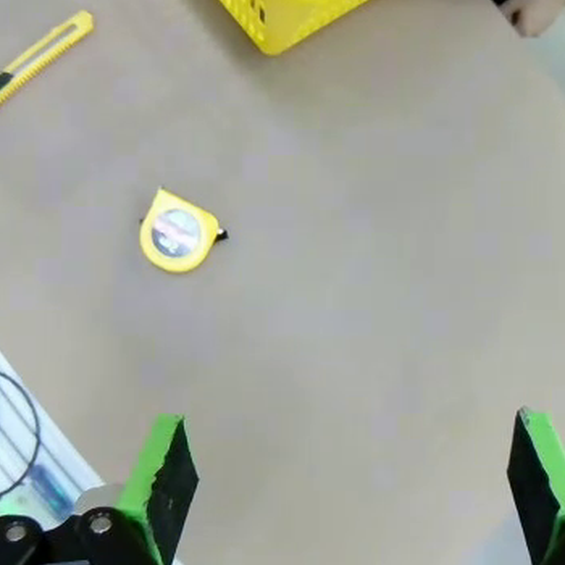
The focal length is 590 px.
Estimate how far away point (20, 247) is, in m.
0.446
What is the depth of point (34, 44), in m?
0.465
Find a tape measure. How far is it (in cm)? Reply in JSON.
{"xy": [178, 231], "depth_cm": 45.8}
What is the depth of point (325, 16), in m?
0.479
